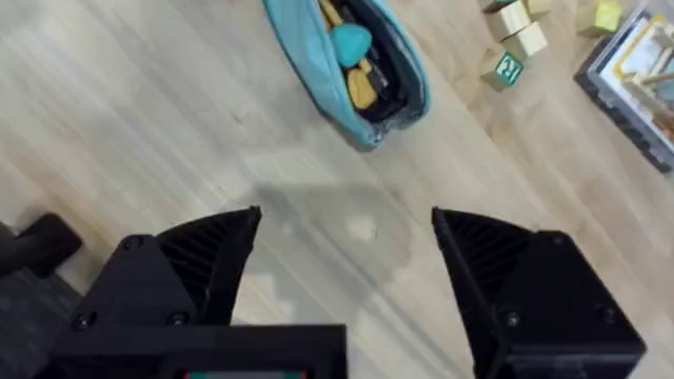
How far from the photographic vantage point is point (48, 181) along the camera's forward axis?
0.387 meters

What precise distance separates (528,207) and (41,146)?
0.547 meters

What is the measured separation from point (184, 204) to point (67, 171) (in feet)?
0.384

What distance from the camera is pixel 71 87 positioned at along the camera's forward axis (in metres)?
0.385

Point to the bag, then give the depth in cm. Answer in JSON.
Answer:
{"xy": [348, 65], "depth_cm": 39.8}

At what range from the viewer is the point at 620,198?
50.7 centimetres

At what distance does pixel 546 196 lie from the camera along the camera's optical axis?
488 millimetres

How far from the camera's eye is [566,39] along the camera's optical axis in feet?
1.570

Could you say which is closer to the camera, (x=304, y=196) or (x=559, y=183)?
(x=304, y=196)

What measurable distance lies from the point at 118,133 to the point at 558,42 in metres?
0.519

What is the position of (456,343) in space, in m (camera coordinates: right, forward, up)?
(0.142, 0.478, -0.199)

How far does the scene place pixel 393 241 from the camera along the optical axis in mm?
455

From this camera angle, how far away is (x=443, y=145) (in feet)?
1.505

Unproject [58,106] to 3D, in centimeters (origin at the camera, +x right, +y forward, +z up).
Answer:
(-28.3, 38.4, 7.7)

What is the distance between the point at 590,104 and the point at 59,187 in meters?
0.619

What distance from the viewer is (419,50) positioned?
0.446 metres

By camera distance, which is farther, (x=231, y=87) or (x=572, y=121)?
(x=572, y=121)
